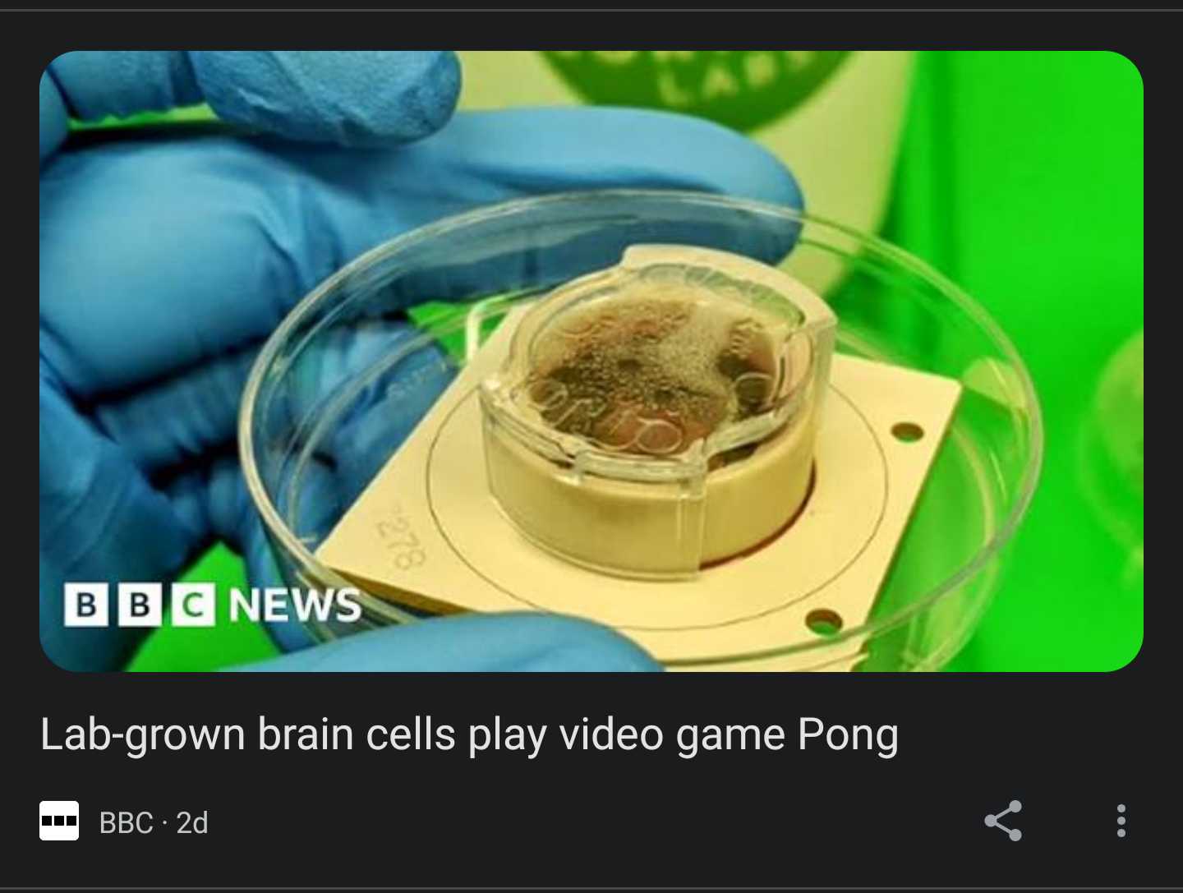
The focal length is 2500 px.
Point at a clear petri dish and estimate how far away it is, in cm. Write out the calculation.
Pixel: (564, 238)
Edges: (263, 350), (1038, 439)
Size in the image = √((1038 − 263)² + (439 − 350)²) = 780 px
True size ≈ 5.9 cm
Depth = focal length × true size ÷ size in the image = 2500 × 5.9 ÷ 780 = 18.9 cm
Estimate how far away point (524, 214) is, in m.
0.193
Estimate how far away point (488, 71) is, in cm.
20.5
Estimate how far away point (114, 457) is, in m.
0.187
